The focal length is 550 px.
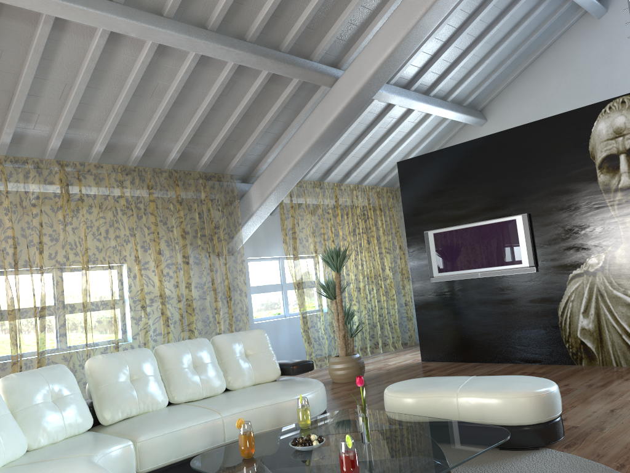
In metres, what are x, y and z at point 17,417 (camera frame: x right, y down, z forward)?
(-1.59, 0.97, 2.91)

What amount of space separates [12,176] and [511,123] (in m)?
8.61

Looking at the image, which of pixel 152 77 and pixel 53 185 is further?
pixel 53 185

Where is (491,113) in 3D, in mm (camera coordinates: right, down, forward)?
(2605, -1817, 8036)

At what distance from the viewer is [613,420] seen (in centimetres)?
361

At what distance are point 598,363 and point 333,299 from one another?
2814 millimetres

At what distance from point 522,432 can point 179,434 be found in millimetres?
1989

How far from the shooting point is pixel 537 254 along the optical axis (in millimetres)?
5889

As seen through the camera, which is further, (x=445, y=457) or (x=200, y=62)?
(x=200, y=62)

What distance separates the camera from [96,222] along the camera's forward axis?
10.7 metres

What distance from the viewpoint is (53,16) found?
410 cm

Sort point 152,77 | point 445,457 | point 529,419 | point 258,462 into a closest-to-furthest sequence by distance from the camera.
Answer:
point 445,457 → point 258,462 → point 529,419 → point 152,77

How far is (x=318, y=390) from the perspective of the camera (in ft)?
12.9

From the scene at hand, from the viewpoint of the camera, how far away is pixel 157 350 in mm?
3783

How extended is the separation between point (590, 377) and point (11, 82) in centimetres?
566

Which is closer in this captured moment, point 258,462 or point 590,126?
point 258,462

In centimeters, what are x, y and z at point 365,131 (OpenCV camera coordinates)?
(68, -142, 741)

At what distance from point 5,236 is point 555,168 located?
9.21 m

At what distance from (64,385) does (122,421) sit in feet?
1.37

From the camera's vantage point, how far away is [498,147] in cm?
620

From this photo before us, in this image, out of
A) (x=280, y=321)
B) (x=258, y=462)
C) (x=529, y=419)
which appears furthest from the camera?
(x=280, y=321)

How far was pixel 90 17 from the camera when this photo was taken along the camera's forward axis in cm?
401

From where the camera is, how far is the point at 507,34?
6.86 metres
